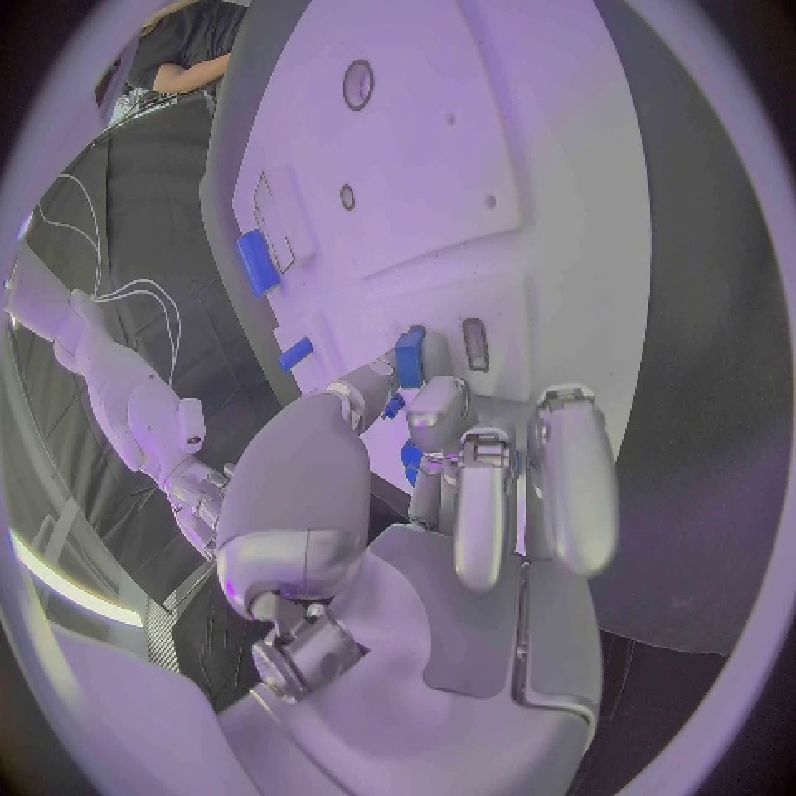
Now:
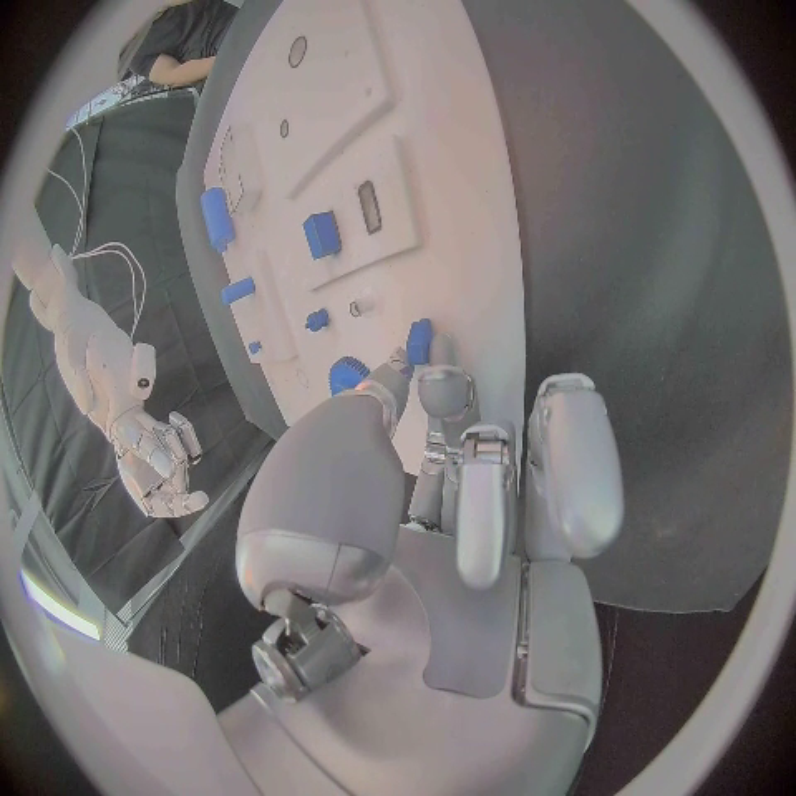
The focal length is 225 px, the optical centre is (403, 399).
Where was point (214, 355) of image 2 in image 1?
[253, 356]
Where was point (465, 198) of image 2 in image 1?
[585, 367]
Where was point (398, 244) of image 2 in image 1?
[507, 393]
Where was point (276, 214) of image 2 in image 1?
[337, 284]
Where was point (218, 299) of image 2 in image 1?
[260, 325]
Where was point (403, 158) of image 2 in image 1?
[527, 305]
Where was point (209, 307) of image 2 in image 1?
[250, 327]
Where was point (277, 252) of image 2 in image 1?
[341, 323]
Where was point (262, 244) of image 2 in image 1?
[319, 306]
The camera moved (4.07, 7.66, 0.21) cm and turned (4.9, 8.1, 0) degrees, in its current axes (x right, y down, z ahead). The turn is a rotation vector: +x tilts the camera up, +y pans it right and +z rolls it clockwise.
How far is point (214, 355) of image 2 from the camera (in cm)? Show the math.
Match in image 1: (253, 356)
Lens distortion: too large to triangulate
Depth ≈ 85.3 cm
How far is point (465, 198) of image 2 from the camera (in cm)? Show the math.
Match in image 1: (585, 367)
Lens distortion: too large to triangulate
Depth ≈ 9.3 cm
